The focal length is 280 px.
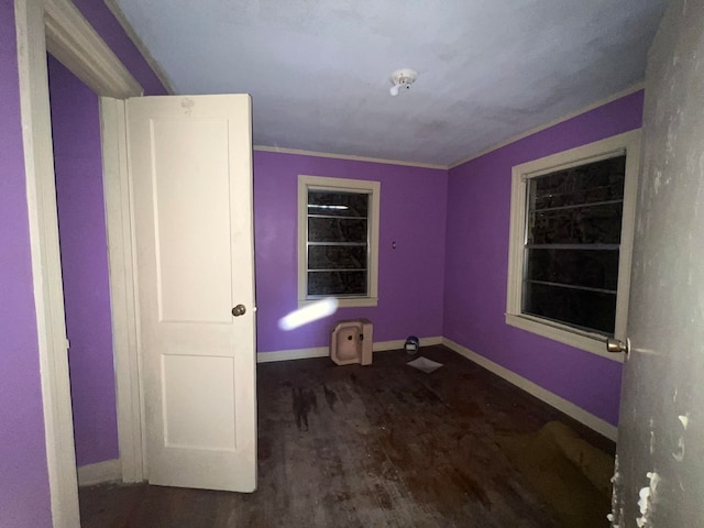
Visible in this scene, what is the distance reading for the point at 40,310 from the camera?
861 millimetres

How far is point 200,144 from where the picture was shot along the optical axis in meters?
1.46

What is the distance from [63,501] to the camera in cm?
94

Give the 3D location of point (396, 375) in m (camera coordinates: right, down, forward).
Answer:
(0.49, 1.22, 3.06)

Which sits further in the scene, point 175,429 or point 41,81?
point 175,429

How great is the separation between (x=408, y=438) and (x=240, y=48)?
9.05 feet

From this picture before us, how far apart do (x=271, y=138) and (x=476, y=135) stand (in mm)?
2146

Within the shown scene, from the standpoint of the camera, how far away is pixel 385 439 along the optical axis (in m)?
2.04

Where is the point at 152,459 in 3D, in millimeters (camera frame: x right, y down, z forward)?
(-1135, 1110, 1586)

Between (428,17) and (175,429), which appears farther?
(175,429)

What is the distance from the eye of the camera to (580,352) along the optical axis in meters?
2.26

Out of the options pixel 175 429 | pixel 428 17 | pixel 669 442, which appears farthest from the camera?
pixel 175 429

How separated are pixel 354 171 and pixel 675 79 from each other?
3098 mm

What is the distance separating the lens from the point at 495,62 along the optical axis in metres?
1.66

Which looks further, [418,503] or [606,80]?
[606,80]

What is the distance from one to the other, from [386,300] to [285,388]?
1710 mm

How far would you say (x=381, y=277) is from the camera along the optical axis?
3.77 m

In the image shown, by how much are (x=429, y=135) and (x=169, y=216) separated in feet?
8.10

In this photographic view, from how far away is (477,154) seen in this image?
11.0 feet

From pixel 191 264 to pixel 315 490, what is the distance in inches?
57.4

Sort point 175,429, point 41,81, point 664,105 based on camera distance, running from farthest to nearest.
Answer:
point 175,429 → point 41,81 → point 664,105

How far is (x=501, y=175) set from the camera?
3043 mm

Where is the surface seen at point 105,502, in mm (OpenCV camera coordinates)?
(-1312, 1265, 1482)
